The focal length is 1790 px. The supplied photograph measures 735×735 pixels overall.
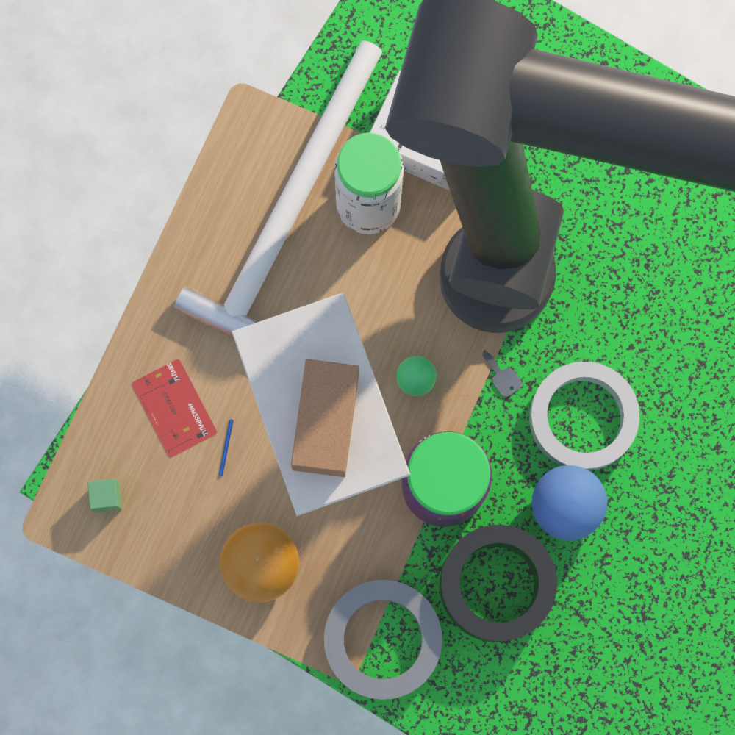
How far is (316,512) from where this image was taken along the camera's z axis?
1776 millimetres

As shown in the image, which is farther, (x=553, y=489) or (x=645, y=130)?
(x=553, y=489)

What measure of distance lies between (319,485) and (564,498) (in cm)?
29.8

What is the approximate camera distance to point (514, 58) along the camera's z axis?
1.254 metres

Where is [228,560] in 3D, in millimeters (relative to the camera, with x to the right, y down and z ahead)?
(-133, 184, 1708)

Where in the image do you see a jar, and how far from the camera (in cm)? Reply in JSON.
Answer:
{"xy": [446, 478], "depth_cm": 167.6}

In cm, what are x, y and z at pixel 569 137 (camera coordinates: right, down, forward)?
(14.4, -16.3, 127.2)

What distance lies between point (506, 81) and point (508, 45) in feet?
0.084

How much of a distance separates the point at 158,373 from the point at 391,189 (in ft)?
1.007

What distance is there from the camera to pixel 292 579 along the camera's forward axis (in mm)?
1718

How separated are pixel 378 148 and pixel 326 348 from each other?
0.246 meters

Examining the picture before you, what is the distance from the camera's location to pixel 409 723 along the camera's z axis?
5.711ft

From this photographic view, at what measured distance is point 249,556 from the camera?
1.699 m

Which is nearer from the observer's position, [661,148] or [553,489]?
[661,148]

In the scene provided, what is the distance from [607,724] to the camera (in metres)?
1.741

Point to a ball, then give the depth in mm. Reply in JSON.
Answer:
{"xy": [569, 503], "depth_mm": 1706}

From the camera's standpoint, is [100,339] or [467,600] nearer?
[467,600]

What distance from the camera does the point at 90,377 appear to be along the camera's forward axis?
244.1 centimetres

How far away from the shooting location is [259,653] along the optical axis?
237.7cm
